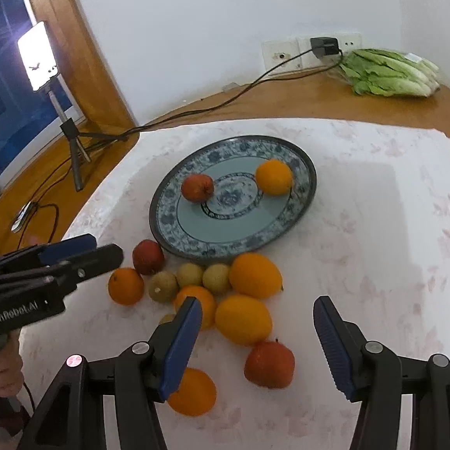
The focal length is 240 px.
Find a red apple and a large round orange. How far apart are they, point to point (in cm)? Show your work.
Red apple: pixel (196, 189), depth ≈ 23.1 cm
Large round orange: pixel (207, 301), depth ≈ 16.3 cm
Gap across the image ≈ 9.7 cm
Depth gap = 23.1 - 16.3 = 6.8 cm
Total distance = √(gap across the image² + depth gap²) = √(9.7² + 6.8²) = 11.8 cm
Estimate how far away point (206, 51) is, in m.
0.394
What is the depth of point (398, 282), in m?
0.161
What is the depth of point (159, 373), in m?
0.066
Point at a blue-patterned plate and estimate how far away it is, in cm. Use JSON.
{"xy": [239, 219], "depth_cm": 22.5}
